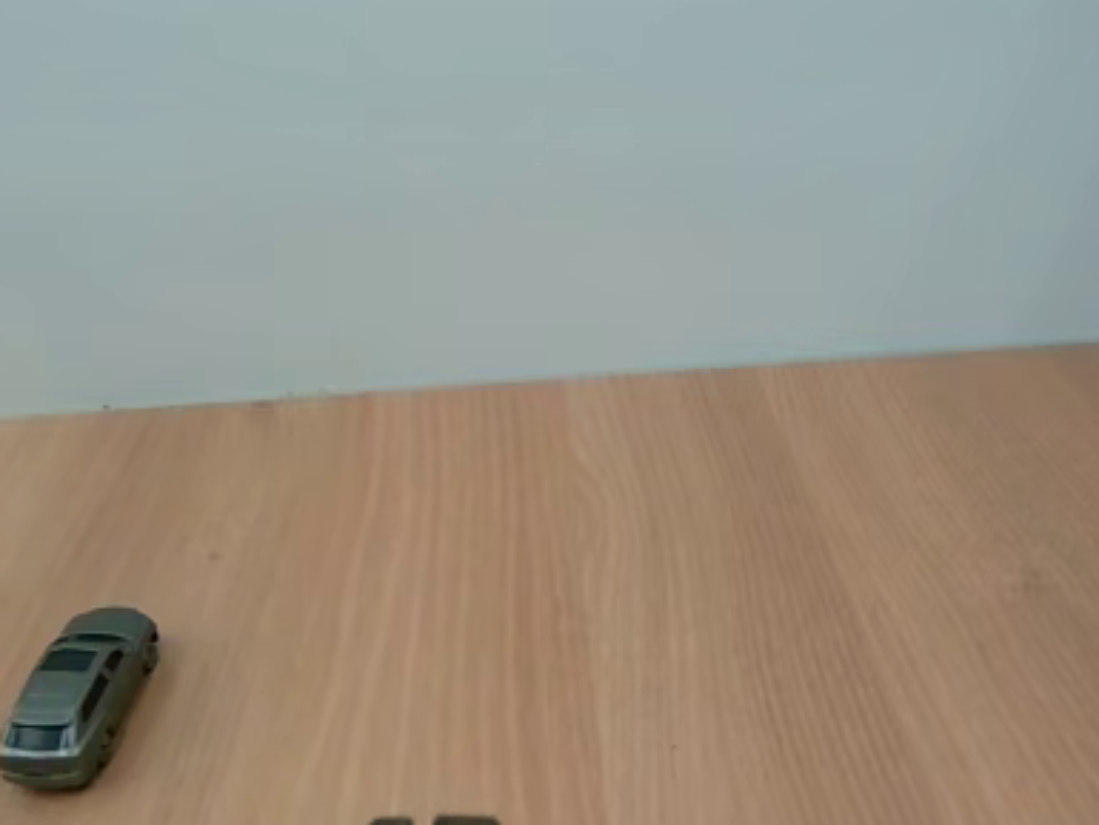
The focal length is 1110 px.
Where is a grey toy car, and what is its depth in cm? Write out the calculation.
Location: (75, 700)
Edges: (29, 674), (125, 720)
Span in pixels = √((125 - 29)² + (720 - 674)²) = 106 px
True span ≈ 2.8 cm
Distance from the camera = focal length · true span / span in pixels = 1110 · 2.8 / 106 = 29.3 cm
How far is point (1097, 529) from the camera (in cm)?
37.3
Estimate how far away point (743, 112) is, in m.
0.423
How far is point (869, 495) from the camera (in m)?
0.399
